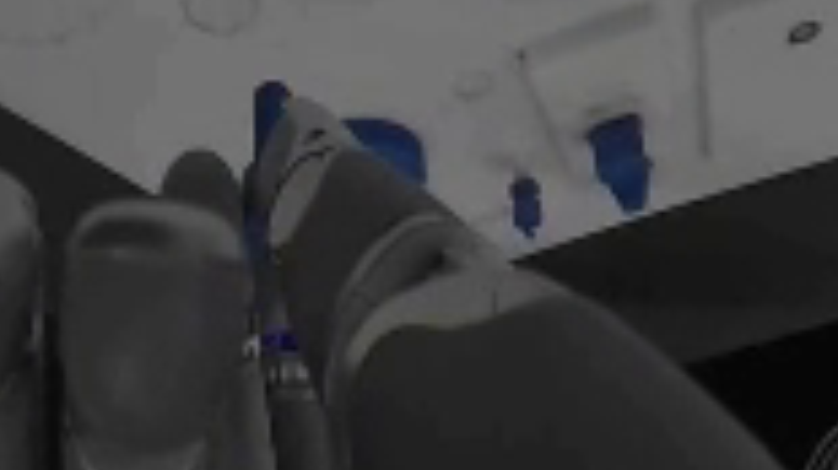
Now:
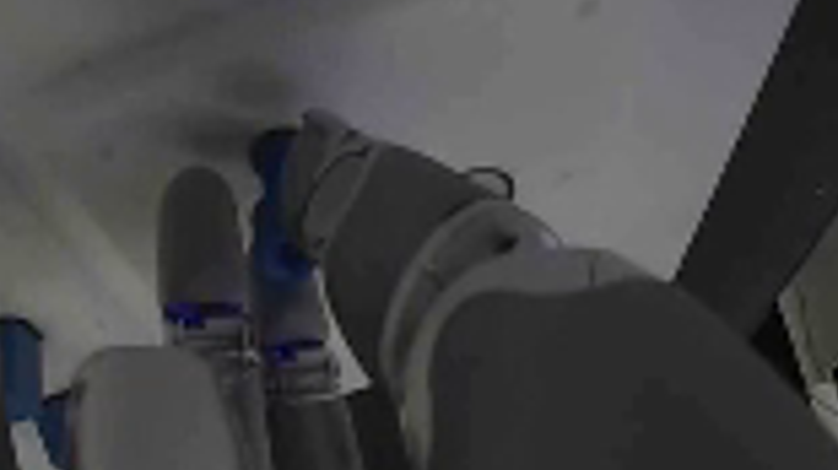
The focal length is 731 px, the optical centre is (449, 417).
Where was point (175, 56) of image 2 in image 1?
out of view
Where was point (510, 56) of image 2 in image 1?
out of view
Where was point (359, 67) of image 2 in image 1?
out of view
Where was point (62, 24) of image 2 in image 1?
out of view
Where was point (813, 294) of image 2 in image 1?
out of view
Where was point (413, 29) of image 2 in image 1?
out of view
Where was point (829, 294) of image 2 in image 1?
out of view
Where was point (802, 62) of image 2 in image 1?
out of view
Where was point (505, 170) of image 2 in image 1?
out of view
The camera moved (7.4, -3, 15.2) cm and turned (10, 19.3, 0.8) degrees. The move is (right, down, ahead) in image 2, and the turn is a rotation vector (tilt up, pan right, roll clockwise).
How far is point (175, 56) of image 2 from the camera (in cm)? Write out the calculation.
In image 1: out of view, so can't triangulate
Depth: about 11.2 cm
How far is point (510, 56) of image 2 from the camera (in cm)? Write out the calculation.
In image 1: out of view, so can't triangulate
Depth: about 13.5 cm
